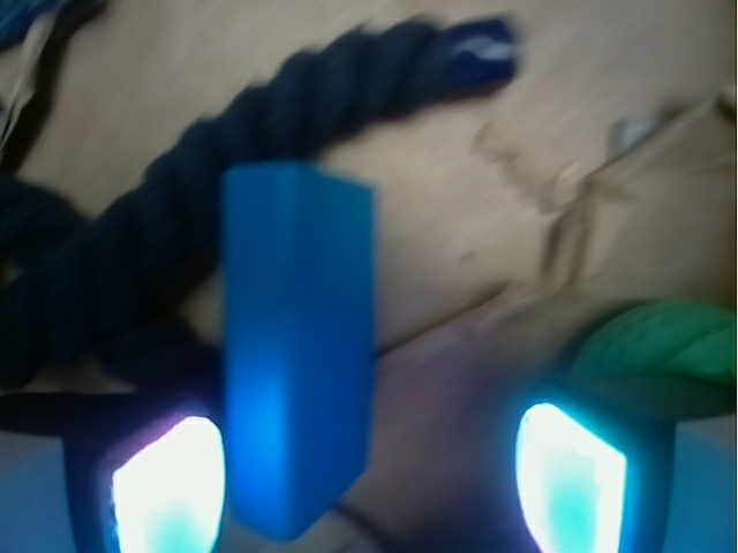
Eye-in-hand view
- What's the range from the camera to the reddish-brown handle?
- Not in view.
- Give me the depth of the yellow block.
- Not visible.
